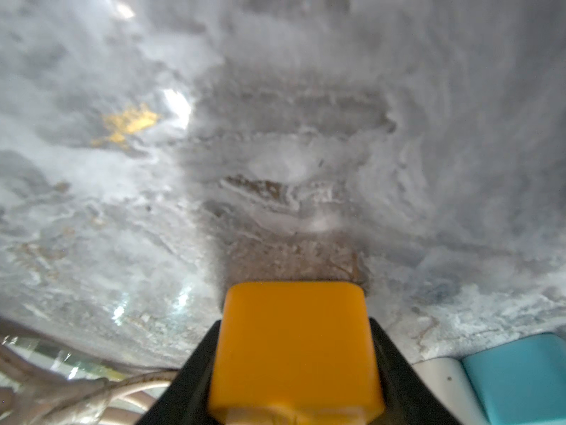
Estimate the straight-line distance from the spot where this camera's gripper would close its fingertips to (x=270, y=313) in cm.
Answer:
3.0

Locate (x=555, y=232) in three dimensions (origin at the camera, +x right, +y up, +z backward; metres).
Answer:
(0.080, -0.006, -0.066)

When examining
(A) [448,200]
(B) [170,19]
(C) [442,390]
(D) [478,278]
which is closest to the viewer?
(B) [170,19]

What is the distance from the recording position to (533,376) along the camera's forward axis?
11.6 centimetres

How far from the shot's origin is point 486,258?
0.074 m

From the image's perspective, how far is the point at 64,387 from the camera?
12.6 cm

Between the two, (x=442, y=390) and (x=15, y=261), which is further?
(x=442, y=390)

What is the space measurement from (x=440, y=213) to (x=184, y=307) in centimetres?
9.2

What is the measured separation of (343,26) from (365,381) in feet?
0.253

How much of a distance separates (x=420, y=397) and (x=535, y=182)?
0.058 metres

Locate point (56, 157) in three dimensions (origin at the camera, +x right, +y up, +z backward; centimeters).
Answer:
(-4.6, 1.1, -5.1)

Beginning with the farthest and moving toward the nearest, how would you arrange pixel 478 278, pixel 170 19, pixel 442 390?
pixel 442 390 > pixel 478 278 > pixel 170 19

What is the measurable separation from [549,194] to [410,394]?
0.198 feet

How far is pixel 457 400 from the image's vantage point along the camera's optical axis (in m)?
0.129

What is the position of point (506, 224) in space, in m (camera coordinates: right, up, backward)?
(0.063, -0.003, -0.063)

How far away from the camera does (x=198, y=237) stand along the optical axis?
6.7cm

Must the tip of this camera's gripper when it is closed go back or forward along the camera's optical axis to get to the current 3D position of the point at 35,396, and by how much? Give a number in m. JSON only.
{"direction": "forward", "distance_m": 0.020}

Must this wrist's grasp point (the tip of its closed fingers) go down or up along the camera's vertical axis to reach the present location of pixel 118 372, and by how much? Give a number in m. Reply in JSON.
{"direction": "down", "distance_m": 0.042}

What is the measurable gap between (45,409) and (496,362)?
0.744 feet

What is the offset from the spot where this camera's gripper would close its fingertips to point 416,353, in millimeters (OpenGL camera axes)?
(71, -29, -38)

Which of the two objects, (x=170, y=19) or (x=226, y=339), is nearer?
(x=170, y=19)

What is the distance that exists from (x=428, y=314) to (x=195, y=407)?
0.093m

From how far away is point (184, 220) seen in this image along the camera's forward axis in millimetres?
63

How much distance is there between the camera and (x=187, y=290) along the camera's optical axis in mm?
86

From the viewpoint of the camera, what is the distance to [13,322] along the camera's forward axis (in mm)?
104

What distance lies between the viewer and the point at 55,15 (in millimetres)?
35

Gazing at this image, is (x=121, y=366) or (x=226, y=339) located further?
(x=121, y=366)
